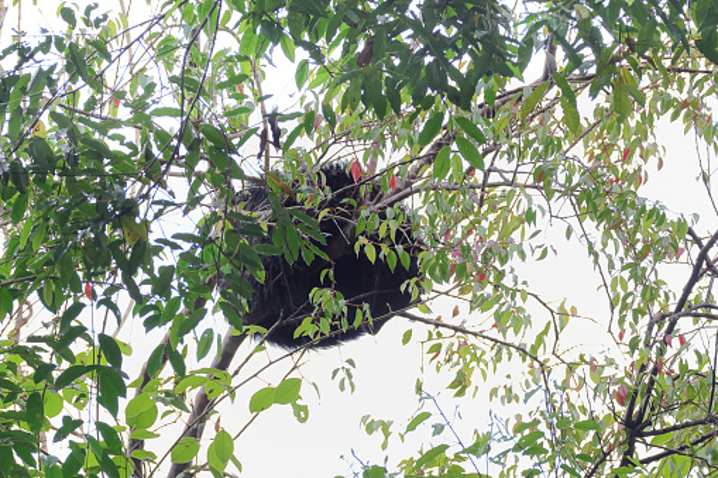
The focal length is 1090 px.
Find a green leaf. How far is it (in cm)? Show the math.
Position in the image: (35, 412)
Edge pixels: (35, 392), (35, 433)
Span in the image = 433 - 392 = 41 px
Physical span: about 8.4 cm
Depth = focal length * physical span / span in the image = 1090 * 8.4 / 41 = 223.3 cm
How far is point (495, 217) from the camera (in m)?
3.204
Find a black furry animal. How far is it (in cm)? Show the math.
Position in the image: (342, 262)
Edge pixels: (323, 347), (330, 165)
Span in the image = sqrt((330 - 323)^2 + (347 - 165)^2) = 182 px
Physical span: about 53.5 cm
Depth = focal length * physical span / span in the image = 1090 * 53.5 / 182 = 320.4 cm
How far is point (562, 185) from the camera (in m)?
2.946
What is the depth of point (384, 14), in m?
2.077
